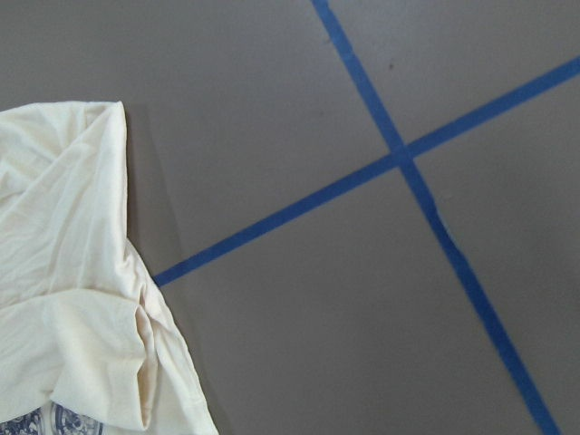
Which one is less deep in the scene, the point at [545, 272] or the point at [51, 131]? Return JSON. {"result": "point at [545, 272]"}
distance from camera to the point at [262, 278]? Report lengths in millimetres. Return JSON. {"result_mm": 291}
distance camera the point at [204, 223]
Report lengths in millimetres. Return JSON. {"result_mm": 307}
What's the camera's distance to the point at [465, 389]? Report lengths in millimetres. Return JSON. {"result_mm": 249}
What's the depth to the point at [109, 227]? Report lengths in millimetres. Return JSON. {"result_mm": 307}
